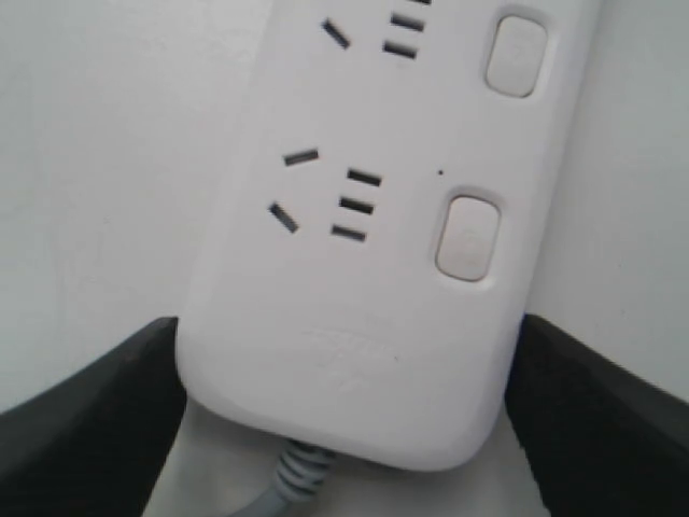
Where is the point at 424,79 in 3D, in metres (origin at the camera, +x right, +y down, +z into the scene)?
(0.018, -0.034, 0.116)

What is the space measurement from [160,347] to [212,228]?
0.026 metres

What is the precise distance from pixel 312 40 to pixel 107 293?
8.1cm

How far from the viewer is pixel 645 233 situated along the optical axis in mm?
150

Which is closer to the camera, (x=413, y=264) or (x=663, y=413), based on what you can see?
(x=663, y=413)

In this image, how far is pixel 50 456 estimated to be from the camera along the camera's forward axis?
0.068 metres

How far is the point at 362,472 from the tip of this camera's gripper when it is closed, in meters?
0.034

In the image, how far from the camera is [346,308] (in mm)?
109

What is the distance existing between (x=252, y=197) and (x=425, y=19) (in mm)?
55

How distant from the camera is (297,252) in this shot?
0.110 metres

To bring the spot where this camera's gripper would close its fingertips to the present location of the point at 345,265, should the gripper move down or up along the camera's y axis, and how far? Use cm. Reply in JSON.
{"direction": "up", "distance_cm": 2.5}

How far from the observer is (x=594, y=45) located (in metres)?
0.152

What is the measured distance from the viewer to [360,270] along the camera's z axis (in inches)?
4.35

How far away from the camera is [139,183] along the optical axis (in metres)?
0.139

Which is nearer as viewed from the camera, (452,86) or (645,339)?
(452,86)

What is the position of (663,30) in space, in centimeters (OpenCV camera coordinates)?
(9.2, -5.8, 15.3)

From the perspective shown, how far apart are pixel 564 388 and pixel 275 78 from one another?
84 millimetres

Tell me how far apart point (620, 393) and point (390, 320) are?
0.043 m

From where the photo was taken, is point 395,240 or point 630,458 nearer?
point 630,458

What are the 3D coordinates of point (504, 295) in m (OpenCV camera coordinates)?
(0.035, 0.013, 0.114)

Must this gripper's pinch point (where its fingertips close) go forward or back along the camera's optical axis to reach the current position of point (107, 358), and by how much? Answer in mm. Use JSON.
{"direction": "back", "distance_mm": 23}

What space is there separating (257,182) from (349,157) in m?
0.020

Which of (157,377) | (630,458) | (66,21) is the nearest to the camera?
(630,458)

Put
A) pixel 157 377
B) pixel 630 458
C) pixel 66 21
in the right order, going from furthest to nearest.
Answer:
pixel 66 21 → pixel 157 377 → pixel 630 458

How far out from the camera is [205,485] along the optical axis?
0.442 ft

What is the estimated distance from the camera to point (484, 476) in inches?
5.55

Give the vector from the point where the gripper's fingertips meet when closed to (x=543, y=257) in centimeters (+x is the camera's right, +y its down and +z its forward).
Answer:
(5.3, -2.5, 2.6)
